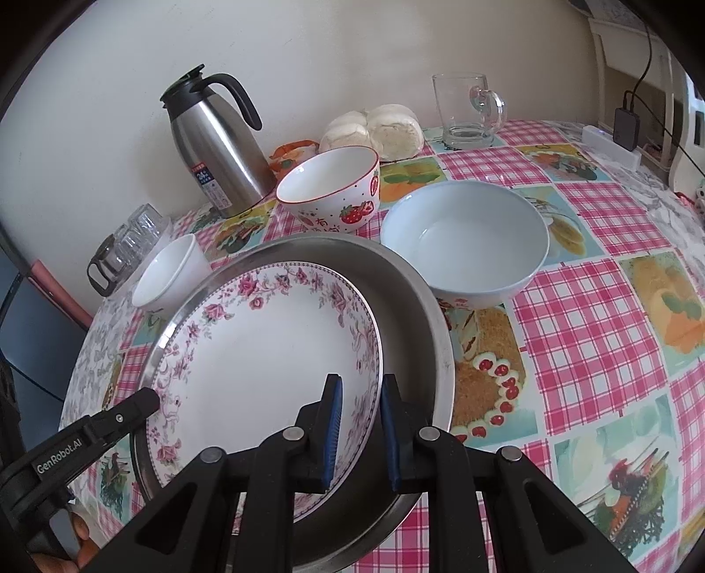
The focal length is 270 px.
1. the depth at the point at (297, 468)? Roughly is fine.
I'd say 0.07 meters.
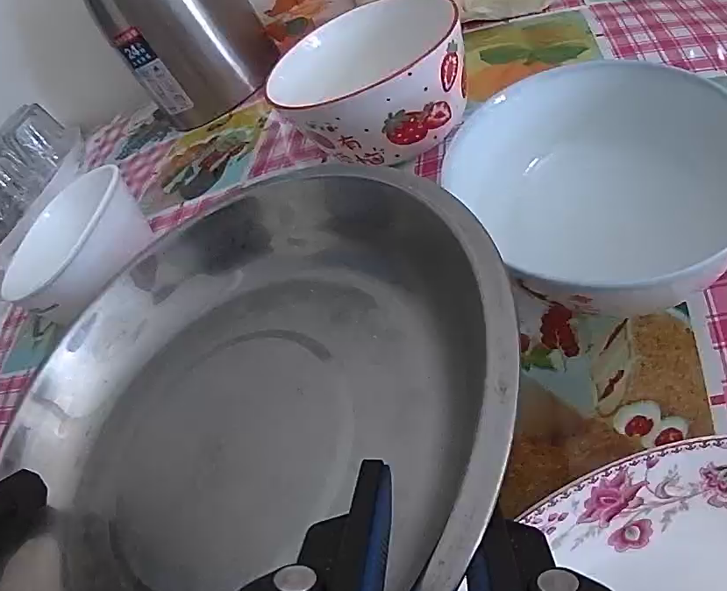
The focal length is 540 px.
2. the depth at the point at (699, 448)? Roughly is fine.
I'd say 0.12 meters.
